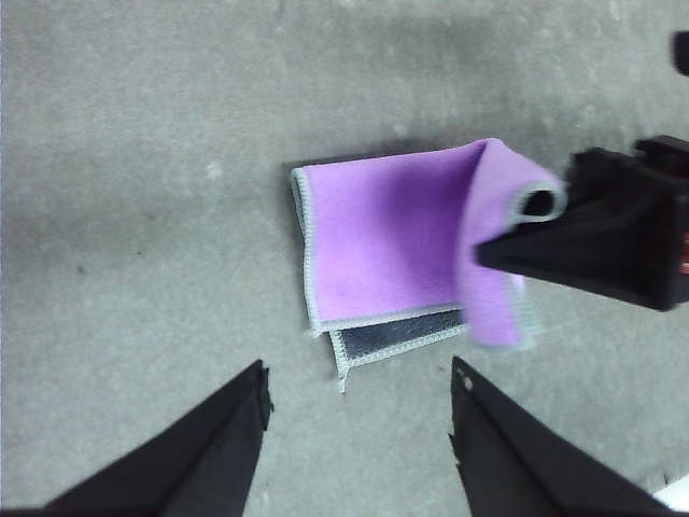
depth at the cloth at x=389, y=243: 0.301 m
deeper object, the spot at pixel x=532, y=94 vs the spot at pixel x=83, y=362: The spot at pixel x=532, y=94
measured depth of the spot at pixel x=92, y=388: 0.248 m
